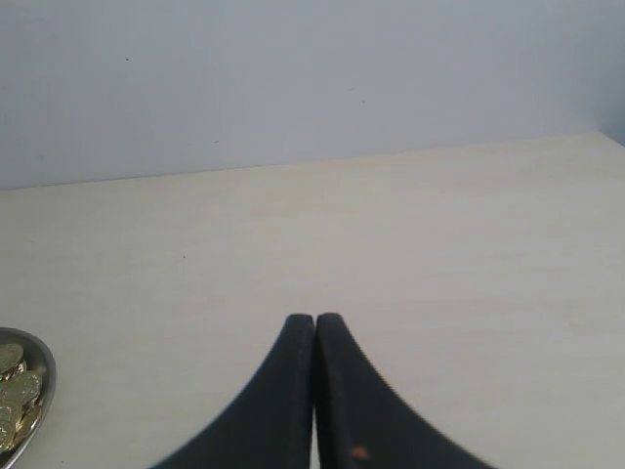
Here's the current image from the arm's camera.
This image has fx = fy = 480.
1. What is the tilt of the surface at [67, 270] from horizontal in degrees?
Approx. 0 degrees.
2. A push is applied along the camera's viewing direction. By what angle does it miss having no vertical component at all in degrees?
Approx. 33 degrees.
